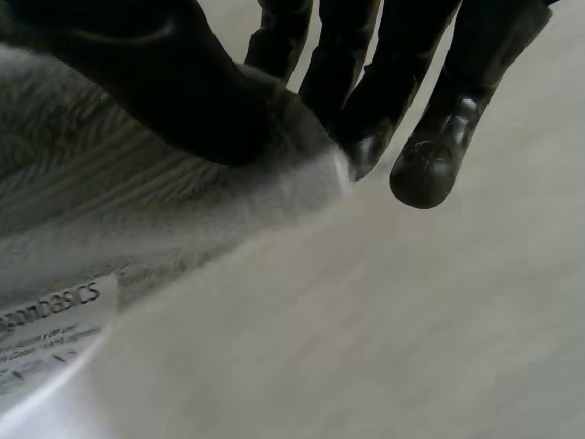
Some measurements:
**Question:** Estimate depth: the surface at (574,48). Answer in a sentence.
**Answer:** The surface at (574,48) is at a depth of 22.9 in.

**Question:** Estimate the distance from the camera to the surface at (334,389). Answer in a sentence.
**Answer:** The z-distance from the camera to the surface at (334,389) is 21.5 in.

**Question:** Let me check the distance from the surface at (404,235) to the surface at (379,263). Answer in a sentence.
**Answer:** The straight-line distance between the surface at (404,235) and the surface at (379,263) is 2.1 in.

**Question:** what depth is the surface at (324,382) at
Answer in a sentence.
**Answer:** From the viewpoint of this photo, the surface at (324,382) is 21.5 in away.

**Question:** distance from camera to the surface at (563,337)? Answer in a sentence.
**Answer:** Relative to the camera, the surface at (563,337) sits at a depth of 21.4 in.

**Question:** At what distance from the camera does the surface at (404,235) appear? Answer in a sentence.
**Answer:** Measured from the camera, the surface at (404,235) is 22.1 in away.

